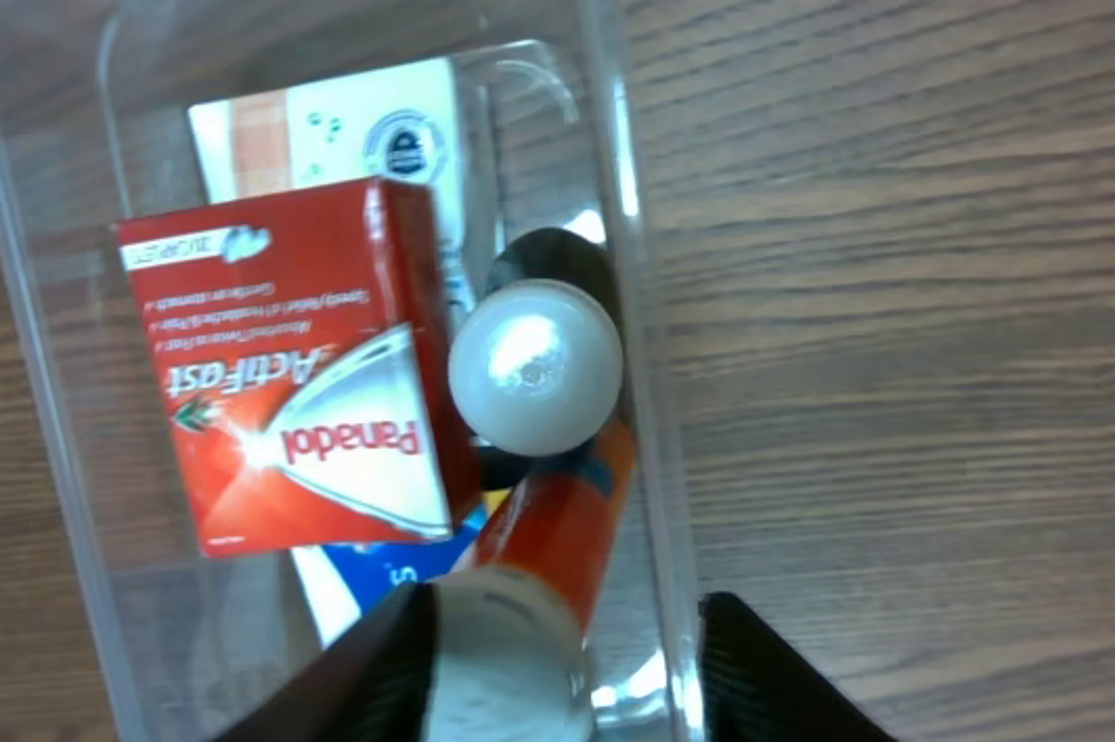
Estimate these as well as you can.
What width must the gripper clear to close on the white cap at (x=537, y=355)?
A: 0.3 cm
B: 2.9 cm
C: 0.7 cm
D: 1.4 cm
B
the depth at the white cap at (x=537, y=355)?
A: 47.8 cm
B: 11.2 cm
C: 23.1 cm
B
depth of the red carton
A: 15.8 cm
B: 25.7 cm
A
